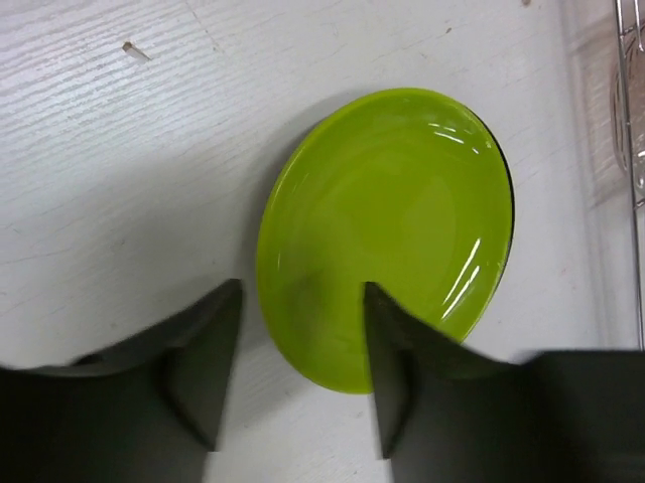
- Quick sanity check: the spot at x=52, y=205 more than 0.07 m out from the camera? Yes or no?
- yes
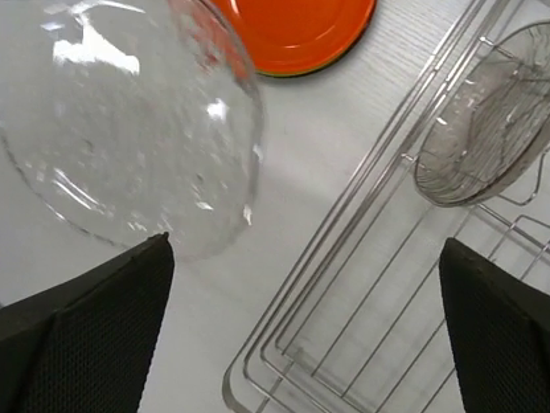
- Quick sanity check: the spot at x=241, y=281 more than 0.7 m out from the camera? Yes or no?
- no
